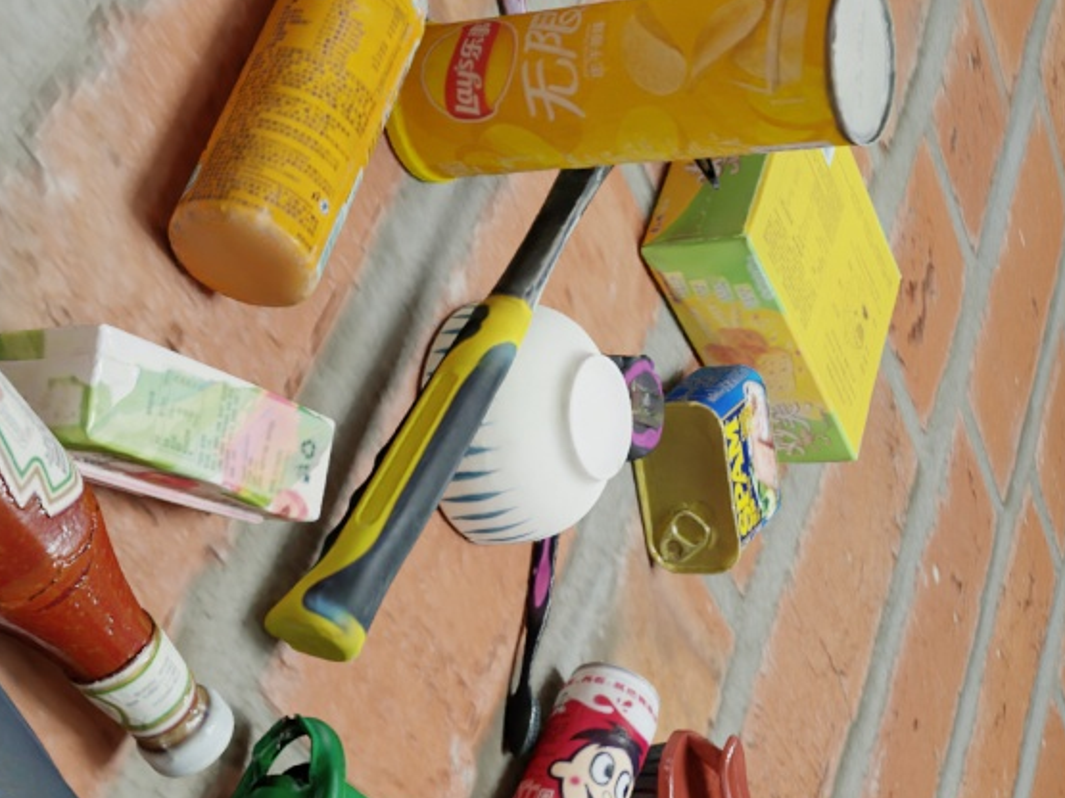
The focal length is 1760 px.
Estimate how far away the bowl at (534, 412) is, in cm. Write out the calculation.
Opposite edges: (536, 306), (536, 541)
Physical size parallel to the image plane ≈ 11.1 cm
Size in the image = 541 − 306 = 235 px
Depth = focal length × physical size ÷ size in the image = 1760 × 11.1 ÷ 235 = 83.1 cm
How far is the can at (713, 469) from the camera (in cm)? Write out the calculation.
Opposite edges: (704, 366), (704, 574)
Physical size parallel to the image plane ≈ 11.9 cm
Size in the image = 574 − 366 = 208 px
Depth = focal length × physical size ÷ size in the image = 1760 × 11.9 ÷ 208 = 100.7 cm
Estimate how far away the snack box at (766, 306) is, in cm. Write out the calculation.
Opposite edges: (785, 151), (787, 463)
Physical size parallel to the image plane ≈ 19.1 cm
Size in the image = √((787 − 785)² + (463 − 151)²) = 312 px
Depth = focal length × physical size ÷ size in the image = 1760 × 19.1 ÷ 312 = 107.7 cm
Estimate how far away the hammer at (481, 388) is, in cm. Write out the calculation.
Opposite edges: (602, 182), (269, 610)
Physical size parallel to the image plane ≈ 23.5 cm
Size in the image = √((602 − 269)² + (610 − 182)²) = 542 px
Depth = focal length × physical size ÷ size in the image = 1760 × 23.5 ÷ 542 = 76.3 cm
